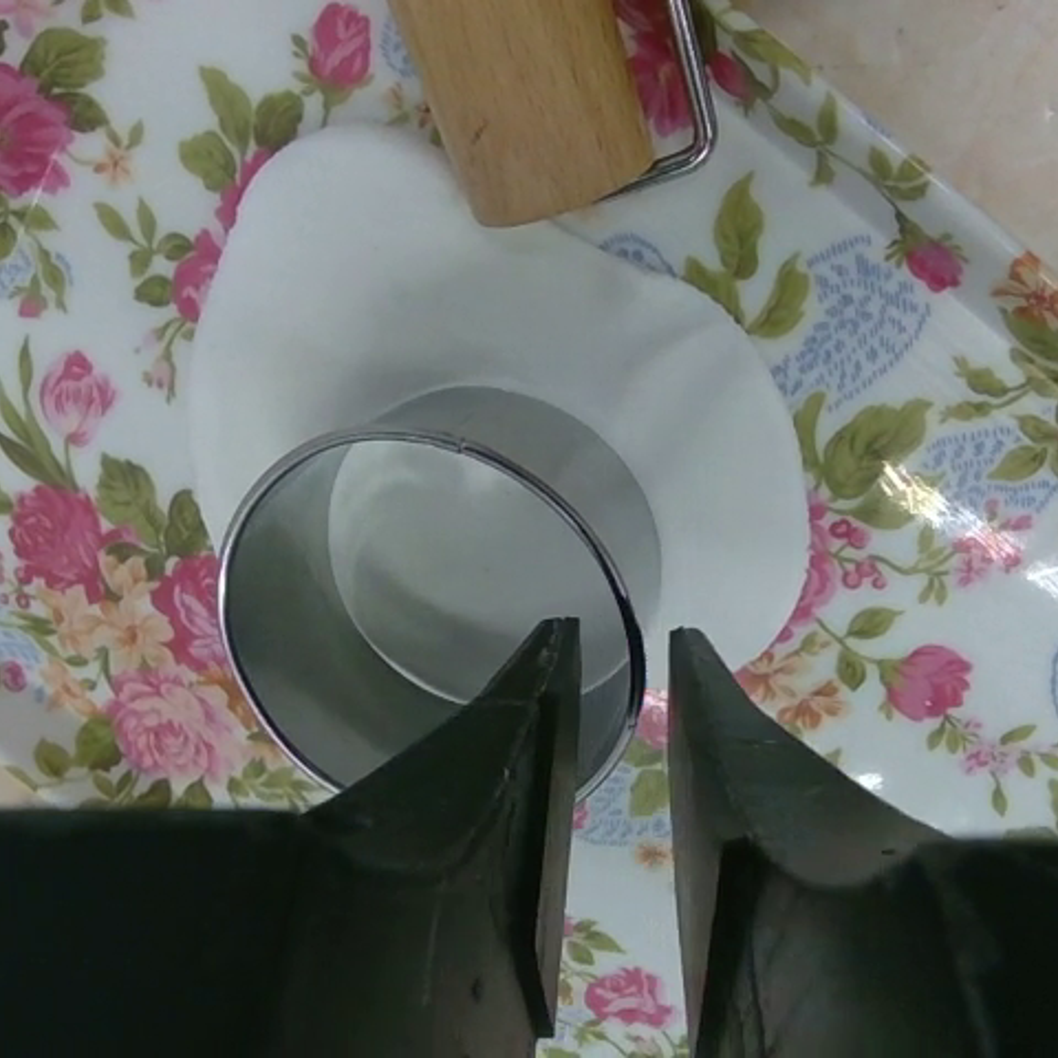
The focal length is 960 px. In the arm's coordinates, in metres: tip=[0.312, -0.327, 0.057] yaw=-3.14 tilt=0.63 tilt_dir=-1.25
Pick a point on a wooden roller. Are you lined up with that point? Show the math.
Wooden roller: pixel (519, 60)
Going straight down, the gripper lands at: (625, 635)
Offset right in the image ≈ -0.013 m
Offset up in the image ≈ 0.085 m
Image right, in the arm's axes = (cos(yaw), sin(yaw)) = (cos(-3.14), sin(-3.14)) = (-1.000, -0.002)
Image up, in the arm's axes = (-sin(yaw), cos(yaw)) = (0.002, -1.000)
Move = offset right * image right + offset up * image up = -0.013 * (-1.000, -0.002) + 0.085 * (0.002, -1.000) = (0.013, -0.085) m
New position = tip + move = (0.312, -0.327) + (0.013, -0.085) = (0.325, -0.412) m
Length of the move = sqrt(0.013^2 + (-0.085)^2) = 0.086 m
Lined up (within 0.02 m)? 0.086 >= 0.02, so no
